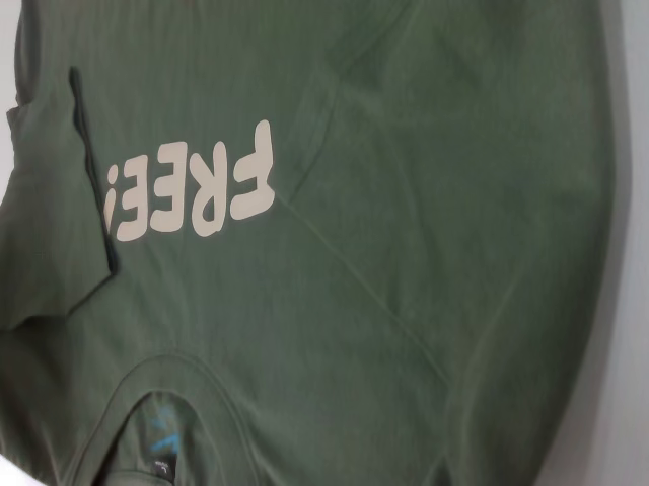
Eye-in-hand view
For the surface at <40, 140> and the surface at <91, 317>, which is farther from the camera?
the surface at <40, 140>
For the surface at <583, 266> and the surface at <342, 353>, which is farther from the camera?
the surface at <342, 353>
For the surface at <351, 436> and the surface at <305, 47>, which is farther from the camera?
the surface at <305, 47>
